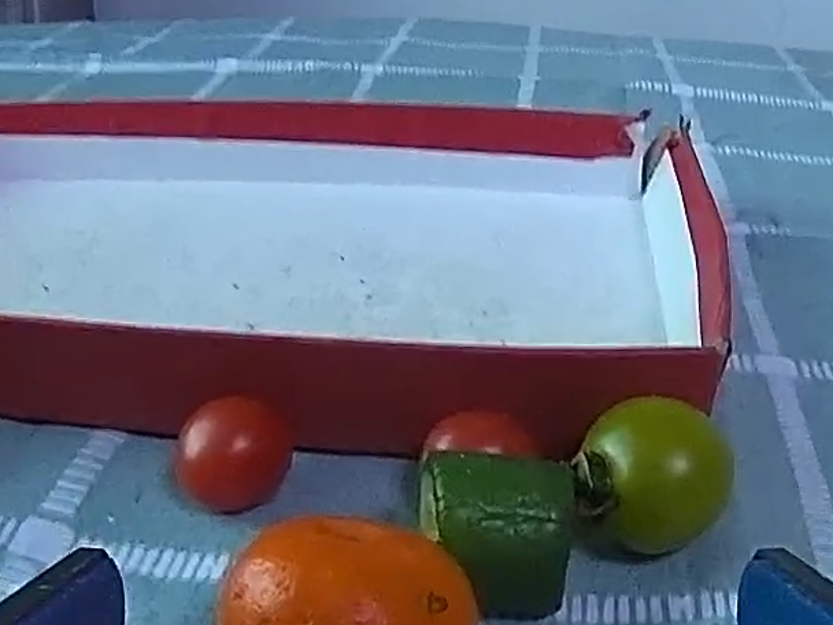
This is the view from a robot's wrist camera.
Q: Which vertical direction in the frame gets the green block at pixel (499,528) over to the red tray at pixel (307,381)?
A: Up.
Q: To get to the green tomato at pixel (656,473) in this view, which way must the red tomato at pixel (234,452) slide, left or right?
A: Right.
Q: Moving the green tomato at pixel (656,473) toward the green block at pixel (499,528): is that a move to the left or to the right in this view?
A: Left.
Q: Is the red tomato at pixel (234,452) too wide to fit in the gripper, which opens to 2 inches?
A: No.
